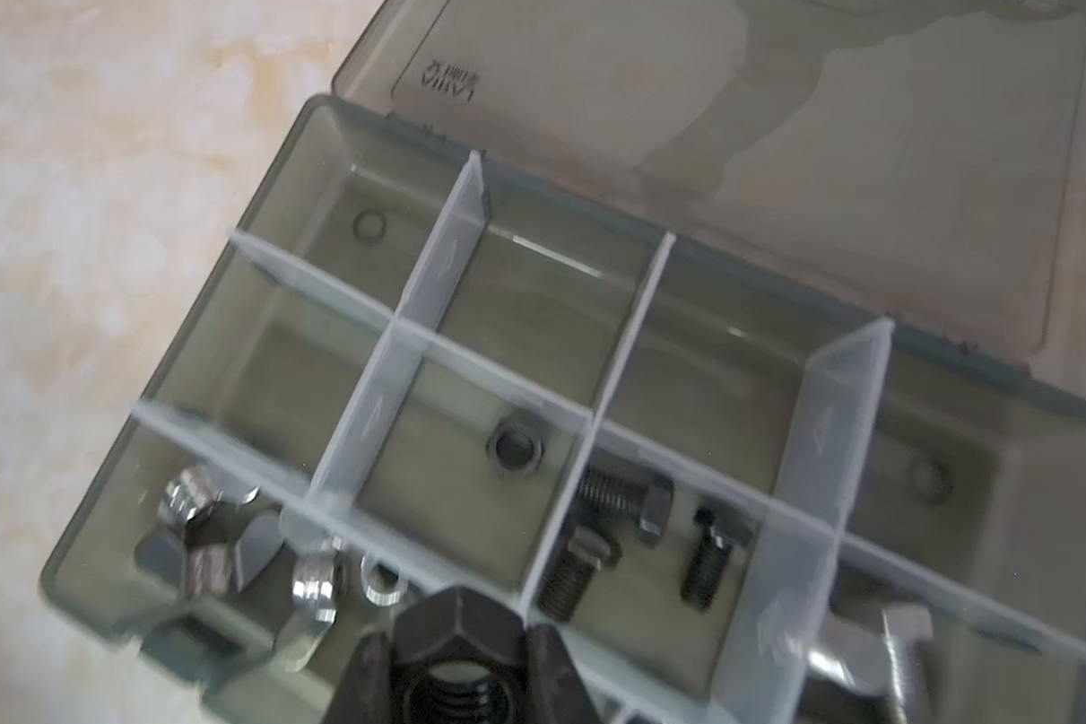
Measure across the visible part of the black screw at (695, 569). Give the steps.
Real size ≈ 3.1 cm
Edges: (680, 598), (722, 521)
Size in pixels = √((722 − 680)² + (598 − 521)²) = 88 px
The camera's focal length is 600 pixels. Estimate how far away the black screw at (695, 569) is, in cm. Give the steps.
Distance from the camera = focal length × real size / size in pixels = 600 × 3.1 / 88 = 21.1 cm
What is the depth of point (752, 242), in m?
0.252
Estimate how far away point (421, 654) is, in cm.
8.6
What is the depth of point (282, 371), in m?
0.259
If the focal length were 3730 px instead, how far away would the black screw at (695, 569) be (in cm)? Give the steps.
Distance from the camera = focal length × real size / size in pixels = 3730 × 3.1 / 88 = 131.4 cm
